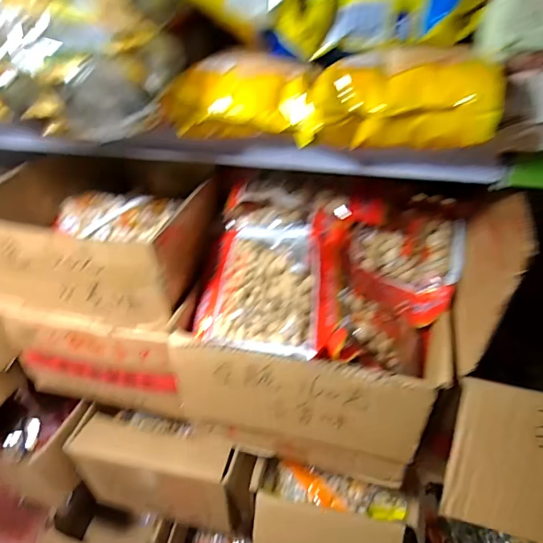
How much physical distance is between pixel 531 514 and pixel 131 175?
0.939 m

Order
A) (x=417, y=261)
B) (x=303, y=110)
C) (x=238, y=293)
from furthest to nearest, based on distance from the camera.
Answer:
(x=417, y=261), (x=238, y=293), (x=303, y=110)

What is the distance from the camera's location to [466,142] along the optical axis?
1.418 feet

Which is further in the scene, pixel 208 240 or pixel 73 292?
pixel 208 240

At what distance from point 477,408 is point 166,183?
33.98 inches

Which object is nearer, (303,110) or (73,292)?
(303,110)

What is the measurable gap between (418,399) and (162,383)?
41.6 centimetres

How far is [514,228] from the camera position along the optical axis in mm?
483

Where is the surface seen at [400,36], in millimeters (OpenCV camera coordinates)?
(130, -235, 452)

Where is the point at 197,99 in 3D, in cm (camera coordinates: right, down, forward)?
(-8.4, -19.0, 48.8)

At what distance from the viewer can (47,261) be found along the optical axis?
591 mm

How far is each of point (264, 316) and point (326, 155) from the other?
22.2 cm

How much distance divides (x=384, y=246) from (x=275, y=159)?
9.57 inches

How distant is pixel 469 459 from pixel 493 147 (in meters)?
0.369

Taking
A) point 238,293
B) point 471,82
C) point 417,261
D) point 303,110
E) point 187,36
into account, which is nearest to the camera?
point 471,82

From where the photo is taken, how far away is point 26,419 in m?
1.065

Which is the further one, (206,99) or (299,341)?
(299,341)

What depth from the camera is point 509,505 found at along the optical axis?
48.6 cm

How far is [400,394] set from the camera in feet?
1.598

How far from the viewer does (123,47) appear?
43.8cm

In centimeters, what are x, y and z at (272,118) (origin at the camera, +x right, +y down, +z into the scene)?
(0.0, -16.2, 46.8)

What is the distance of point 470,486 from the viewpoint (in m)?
0.498

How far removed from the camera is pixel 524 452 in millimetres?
488
